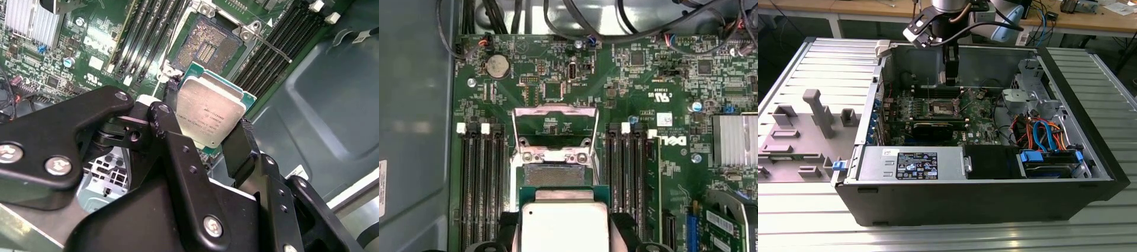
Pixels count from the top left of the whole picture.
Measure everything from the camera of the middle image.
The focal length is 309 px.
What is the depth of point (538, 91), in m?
0.27
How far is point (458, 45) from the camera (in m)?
0.28
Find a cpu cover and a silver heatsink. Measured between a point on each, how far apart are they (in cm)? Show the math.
Cpu cover: pixel (555, 124), depth ≈ 26.8 cm
Silver heatsink: pixel (743, 139), depth ≈ 25.0 cm
Difference in the image plane ≈ 15.3 cm
Depth difference = 26.8 - 25.0 = 1.8 cm
Distance = √(difference in the image plane² + depth difference²) = √(15.3² + 1.8²) = 15.4 cm
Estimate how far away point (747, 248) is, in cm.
18.6
